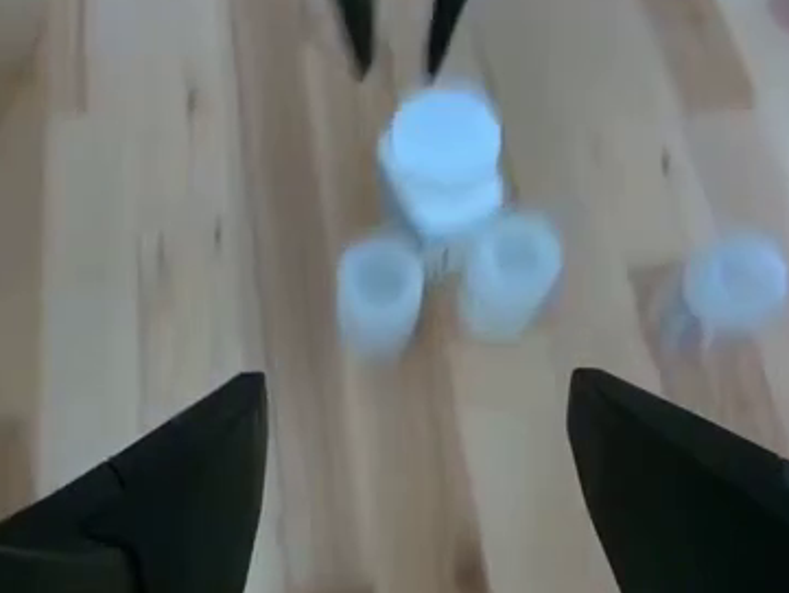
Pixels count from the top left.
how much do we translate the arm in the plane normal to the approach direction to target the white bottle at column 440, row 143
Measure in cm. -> 2.0 right and 1.6 up
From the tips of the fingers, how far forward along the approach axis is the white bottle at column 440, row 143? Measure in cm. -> 15.2
